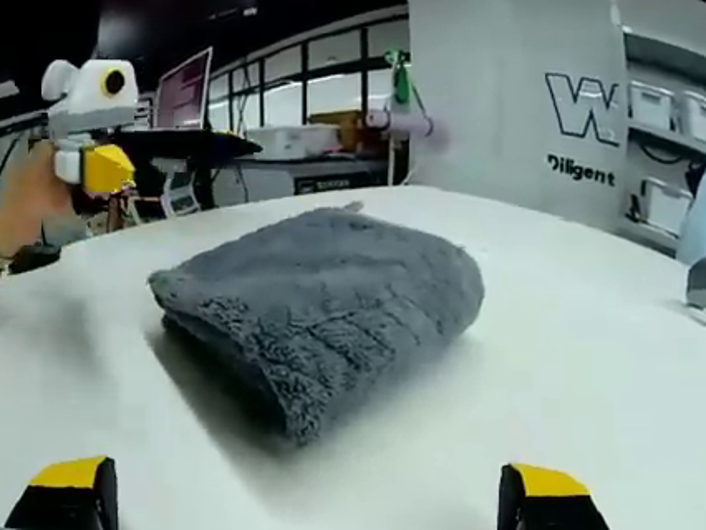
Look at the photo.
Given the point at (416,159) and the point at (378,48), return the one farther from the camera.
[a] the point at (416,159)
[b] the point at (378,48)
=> b
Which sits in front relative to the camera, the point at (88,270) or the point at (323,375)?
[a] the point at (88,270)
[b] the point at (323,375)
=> b
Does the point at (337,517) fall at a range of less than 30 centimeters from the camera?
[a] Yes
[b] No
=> a
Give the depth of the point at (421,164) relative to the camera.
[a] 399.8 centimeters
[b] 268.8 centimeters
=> b
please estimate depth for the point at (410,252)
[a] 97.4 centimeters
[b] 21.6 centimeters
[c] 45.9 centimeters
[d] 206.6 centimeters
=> b
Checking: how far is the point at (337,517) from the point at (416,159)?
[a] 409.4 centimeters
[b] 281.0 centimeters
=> b
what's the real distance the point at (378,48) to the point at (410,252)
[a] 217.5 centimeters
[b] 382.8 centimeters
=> b
